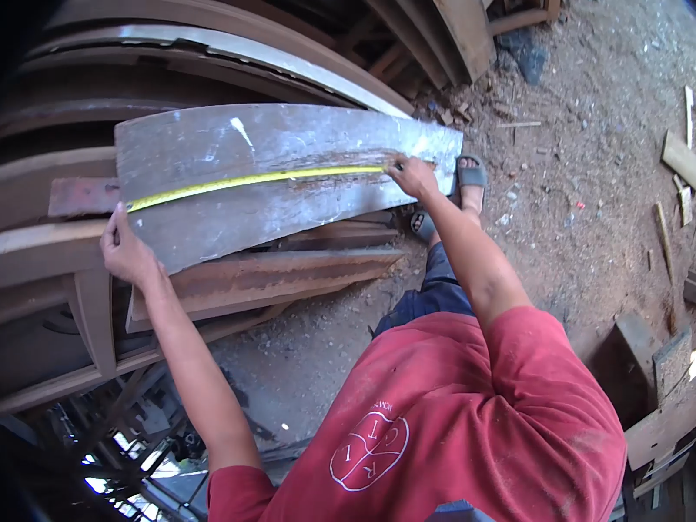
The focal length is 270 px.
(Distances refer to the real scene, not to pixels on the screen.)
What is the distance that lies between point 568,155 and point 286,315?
1934mm

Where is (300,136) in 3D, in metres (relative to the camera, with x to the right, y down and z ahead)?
(-0.100, -0.249, 0.494)

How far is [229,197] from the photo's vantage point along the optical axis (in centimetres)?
44.7

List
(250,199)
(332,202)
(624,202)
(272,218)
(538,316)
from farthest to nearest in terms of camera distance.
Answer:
(624,202), (332,202), (272,218), (250,199), (538,316)

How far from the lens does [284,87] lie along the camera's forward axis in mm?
537

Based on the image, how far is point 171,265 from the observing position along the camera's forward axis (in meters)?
0.407

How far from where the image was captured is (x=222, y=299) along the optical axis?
2.217ft

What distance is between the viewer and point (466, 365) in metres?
0.375

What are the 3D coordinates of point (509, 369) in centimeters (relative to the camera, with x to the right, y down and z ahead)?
(16.1, 11.0, 21.9)

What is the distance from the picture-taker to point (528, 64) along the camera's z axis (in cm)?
68.3

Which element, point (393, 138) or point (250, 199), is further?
point (393, 138)

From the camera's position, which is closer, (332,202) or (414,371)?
(414,371)

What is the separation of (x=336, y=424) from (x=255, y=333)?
1972mm

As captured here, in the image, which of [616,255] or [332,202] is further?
[616,255]

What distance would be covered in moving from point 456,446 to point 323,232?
73.1 centimetres

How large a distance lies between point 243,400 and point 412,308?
3196 millimetres

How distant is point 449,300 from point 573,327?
3.967ft

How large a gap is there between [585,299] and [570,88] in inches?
41.51

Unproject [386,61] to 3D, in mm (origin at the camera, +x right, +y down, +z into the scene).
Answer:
(116, -719, 762)

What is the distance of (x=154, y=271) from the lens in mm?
314

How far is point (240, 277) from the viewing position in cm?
62.8

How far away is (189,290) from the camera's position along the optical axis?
54.8 cm

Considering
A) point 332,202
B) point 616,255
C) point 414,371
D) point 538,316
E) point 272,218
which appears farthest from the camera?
point 616,255
